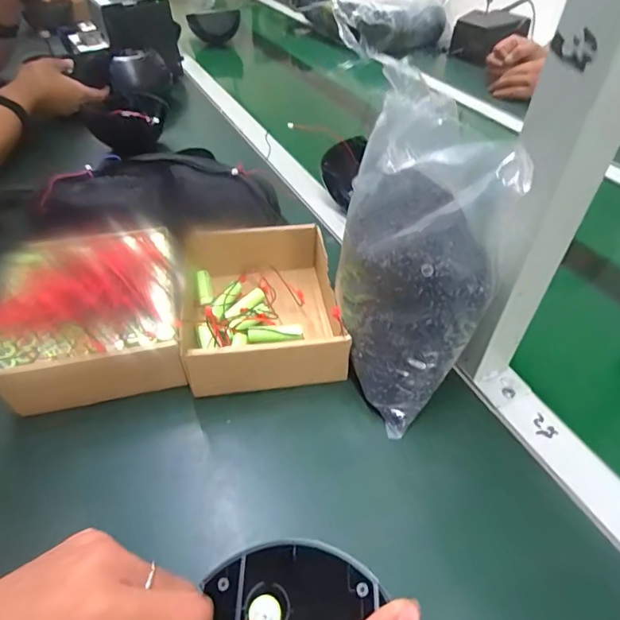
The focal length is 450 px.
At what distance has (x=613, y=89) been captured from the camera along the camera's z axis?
0.762 feet

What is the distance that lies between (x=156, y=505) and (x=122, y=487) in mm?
30

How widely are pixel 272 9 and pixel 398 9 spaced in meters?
0.631

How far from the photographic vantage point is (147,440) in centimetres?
34.8

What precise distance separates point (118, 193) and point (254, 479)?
1.197 feet

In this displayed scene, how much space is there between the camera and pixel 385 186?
0.329 metres

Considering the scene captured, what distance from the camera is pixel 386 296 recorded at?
320mm

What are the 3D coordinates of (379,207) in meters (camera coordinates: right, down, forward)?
(0.050, -0.073, 0.324)

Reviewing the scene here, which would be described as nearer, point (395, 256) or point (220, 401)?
point (395, 256)

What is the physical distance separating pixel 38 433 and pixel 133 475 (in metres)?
0.092

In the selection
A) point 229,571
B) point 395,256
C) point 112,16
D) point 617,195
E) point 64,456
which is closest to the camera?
point 229,571

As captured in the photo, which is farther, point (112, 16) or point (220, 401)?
point (112, 16)

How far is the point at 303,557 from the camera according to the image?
220mm

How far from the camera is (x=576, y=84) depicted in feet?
0.783

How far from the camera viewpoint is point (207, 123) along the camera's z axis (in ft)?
2.554

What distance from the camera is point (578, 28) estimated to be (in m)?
0.228

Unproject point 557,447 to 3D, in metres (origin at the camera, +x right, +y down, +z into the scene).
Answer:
(0.191, 0.106, 0.350)

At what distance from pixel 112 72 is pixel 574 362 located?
881mm

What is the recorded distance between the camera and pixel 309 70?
1.346m

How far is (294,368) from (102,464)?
0.520 ft

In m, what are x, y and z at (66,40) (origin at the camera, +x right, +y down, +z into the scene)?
(-0.492, -0.543, 0.915)

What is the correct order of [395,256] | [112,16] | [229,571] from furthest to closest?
1. [112,16]
2. [395,256]
3. [229,571]

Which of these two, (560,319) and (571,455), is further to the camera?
(560,319)
